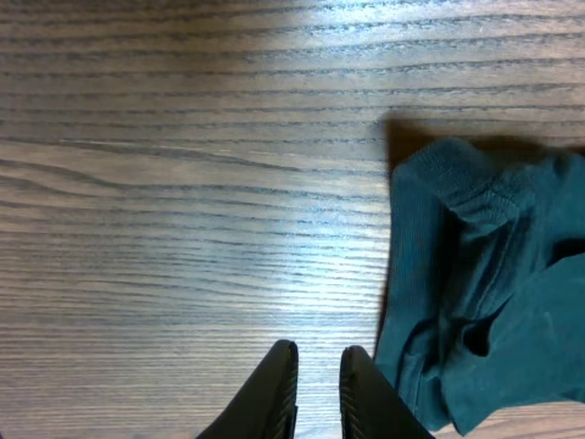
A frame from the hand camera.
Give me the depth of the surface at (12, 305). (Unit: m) approximately 0.162 m
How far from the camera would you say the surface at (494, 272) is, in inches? approximately 5.7 in
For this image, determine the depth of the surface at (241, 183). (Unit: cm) approximately 13.7 cm
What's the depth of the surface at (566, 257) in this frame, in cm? approximately 14.5 cm
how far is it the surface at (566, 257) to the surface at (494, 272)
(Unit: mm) approximately 30 mm
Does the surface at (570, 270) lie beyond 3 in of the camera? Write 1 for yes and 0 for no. 1
